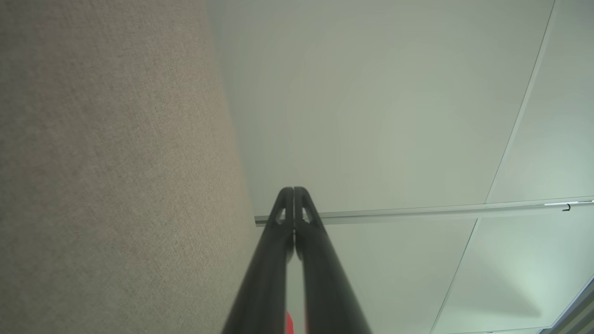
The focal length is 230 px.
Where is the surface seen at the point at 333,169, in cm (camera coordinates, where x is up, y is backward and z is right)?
(3.4, -87.3, 13.9)

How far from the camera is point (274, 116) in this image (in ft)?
2.557

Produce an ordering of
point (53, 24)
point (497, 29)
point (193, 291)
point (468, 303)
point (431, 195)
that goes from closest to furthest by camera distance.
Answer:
point (53, 24) → point (193, 291) → point (497, 29) → point (431, 195) → point (468, 303)

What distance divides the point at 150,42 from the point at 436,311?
1.589 meters

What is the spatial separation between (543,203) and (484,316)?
0.696 m

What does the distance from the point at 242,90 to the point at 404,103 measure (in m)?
0.533

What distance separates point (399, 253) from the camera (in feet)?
3.433

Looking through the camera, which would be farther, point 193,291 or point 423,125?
point 423,125

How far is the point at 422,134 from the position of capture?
77.5 centimetres

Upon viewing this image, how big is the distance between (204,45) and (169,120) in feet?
0.599

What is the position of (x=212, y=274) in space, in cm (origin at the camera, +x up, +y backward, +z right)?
(-13.0, -30.1, -11.4)

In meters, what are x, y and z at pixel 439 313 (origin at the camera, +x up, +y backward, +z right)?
(-0.734, -1.192, 0.767)

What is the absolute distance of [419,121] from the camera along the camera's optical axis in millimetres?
756

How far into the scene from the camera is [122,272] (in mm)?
168

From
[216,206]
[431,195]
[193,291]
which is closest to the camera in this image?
[193,291]

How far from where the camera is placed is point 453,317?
3.821 ft

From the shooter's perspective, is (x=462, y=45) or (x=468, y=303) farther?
(x=468, y=303)

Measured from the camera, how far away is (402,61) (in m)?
0.679

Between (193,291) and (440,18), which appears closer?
(193,291)

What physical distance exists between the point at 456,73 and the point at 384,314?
4.146 ft

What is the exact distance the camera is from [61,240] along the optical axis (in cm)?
12.8

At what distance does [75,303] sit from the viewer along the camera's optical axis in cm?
13.4

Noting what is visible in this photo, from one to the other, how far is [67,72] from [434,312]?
1626 millimetres
